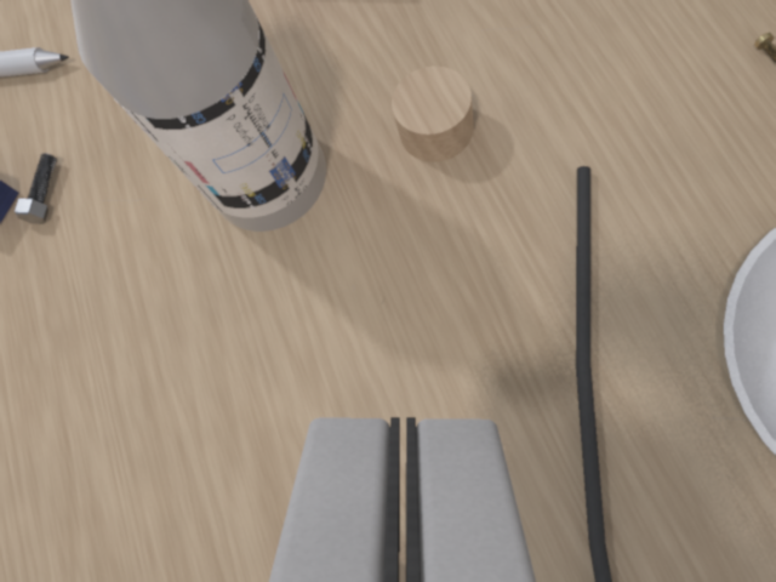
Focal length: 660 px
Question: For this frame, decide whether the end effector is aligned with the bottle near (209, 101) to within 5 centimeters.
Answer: no

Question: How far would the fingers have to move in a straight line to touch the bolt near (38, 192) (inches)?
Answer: about 11.5 inches

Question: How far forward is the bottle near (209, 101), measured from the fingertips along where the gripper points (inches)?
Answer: about 5.5 inches

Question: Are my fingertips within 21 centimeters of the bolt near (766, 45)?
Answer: no

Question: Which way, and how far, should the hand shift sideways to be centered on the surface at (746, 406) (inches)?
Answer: 4.5 inches to the right

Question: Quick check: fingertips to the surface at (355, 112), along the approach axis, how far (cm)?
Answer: about 24.3 centimeters

